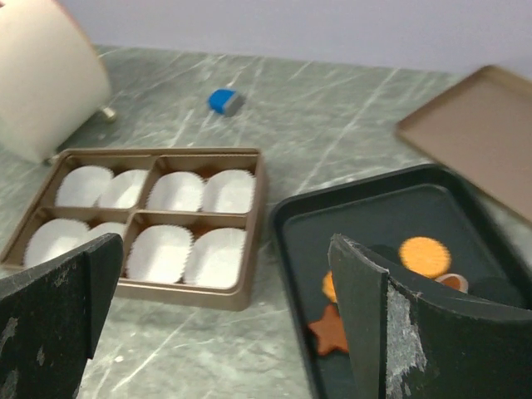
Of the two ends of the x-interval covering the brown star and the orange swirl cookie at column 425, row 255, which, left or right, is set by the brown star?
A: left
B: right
A: left

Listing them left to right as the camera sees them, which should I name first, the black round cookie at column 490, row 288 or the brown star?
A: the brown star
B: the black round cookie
A: the brown star

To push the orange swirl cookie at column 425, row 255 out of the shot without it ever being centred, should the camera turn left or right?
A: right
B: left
B: left

